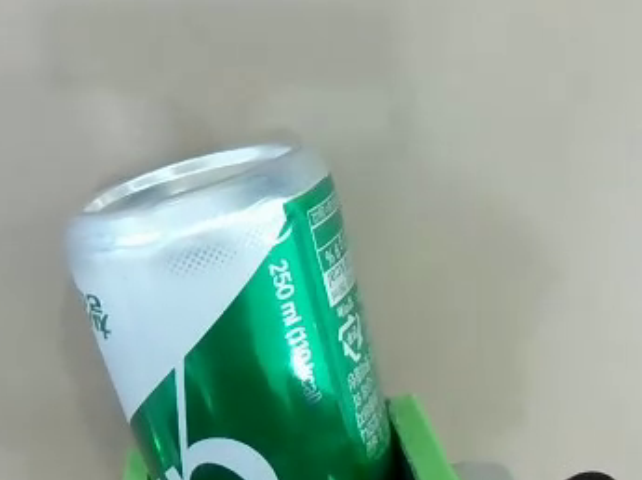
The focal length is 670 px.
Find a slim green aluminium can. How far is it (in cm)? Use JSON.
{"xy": [211, 263], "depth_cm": 9.7}
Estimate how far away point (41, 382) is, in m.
0.156
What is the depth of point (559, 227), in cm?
15.6
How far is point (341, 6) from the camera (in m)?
0.136
